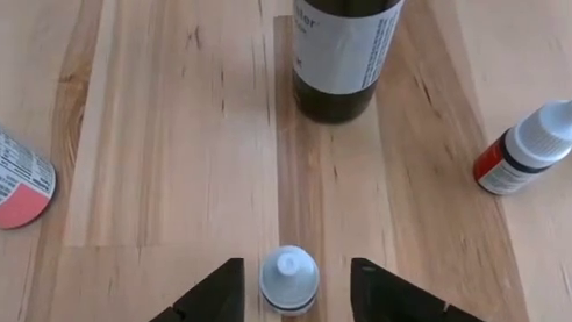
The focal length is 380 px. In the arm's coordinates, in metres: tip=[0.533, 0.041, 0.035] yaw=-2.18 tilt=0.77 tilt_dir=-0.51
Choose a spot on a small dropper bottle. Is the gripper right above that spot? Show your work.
Small dropper bottle: pixel (533, 144)
Going straight down, the gripper lands at: (301, 272)
Gap right in the picture ≈ 0.074 m
Gap up in the picture ≈ 0.039 m
Picture right, in the arm's axes = (cos(yaw), sin(yaw)) = (cos(-2.18), sin(-2.18)) = (-0.572, -0.820)
Picture up, in the arm's axes = (-sin(yaw), cos(yaw)) = (0.820, -0.572)
Move = gap right * picture right + gap up * picture up = 0.074 * (-0.572, -0.820) + 0.039 * (0.820, -0.572) = (-0.010, -0.083) m
Target = tip + move = (0.533, 0.041) + (-0.010, -0.083) = (0.523, -0.042) m
Distance to move = sqrt((-0.010)^2 + (-0.083)^2) = 0.084 m
Lined up (within 0.02 m)? 0.084 >= 0.02, so no
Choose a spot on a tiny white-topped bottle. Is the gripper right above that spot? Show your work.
Tiny white-topped bottle: pixel (287, 280)
Going straight down, the gripper lands at: (301, 272)
Gap right in the picture ≈ -0.004 m
Gap up in the picture ≈ -0.005 m
Picture right, in the arm's axes = (cos(yaw), sin(yaw)) = (cos(-2.18), sin(-2.18)) = (-0.572, -0.820)
Picture up, in the arm's axes = (-sin(yaw), cos(yaw)) = (0.820, -0.572)
Move = gap right * picture right + gap up * picture up = -0.004 * (-0.572, -0.820) + (-0.005) * (0.820, -0.572) = (-0.002, 0.006) m
Target = tip + move = (0.533, 0.041) + (-0.002, 0.006) = (0.531, 0.047) m
Distance to move = sqrt((-0.002)^2 + 0.006^2) = 0.006 m
Lined up (within 0.02 m)? 0.006 < 0.02, so yes
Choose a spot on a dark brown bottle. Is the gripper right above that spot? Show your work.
Dark brown bottle: pixel (344, 56)
Going straight down, the gripper lands at: (301, 272)
Gap right in the picture ≈ 0.016 m
Gap up in the picture ≈ 0.067 m
Picture right, in the arm's axes = (cos(yaw), sin(yaw)) = (cos(-2.18), sin(-2.18)) = (-0.572, -0.820)
Picture up, in the arm's axes = (-sin(yaw), cos(yaw)) = (0.820, -0.572)
Move = gap right * picture right + gap up * picture up = 0.016 * (-0.572, -0.820) + 0.067 * (0.820, -0.572) = (0.046, -0.051) m
Target = tip + move = (0.533, 0.041) + (0.046, -0.051) = (0.579, -0.010) m
Distance to move = sqrt(0.046^2 + (-0.051)^2) = 0.069 m
Lined up (within 0.02 m)? 0.069 >= 0.02, so no
